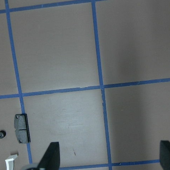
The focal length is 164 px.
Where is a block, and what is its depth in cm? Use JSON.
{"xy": [21, 128], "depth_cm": 48.1}
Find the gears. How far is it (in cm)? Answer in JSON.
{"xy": [2, 134], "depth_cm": 48.7}
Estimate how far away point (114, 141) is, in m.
0.489
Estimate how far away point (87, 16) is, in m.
0.449
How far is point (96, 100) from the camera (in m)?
0.476
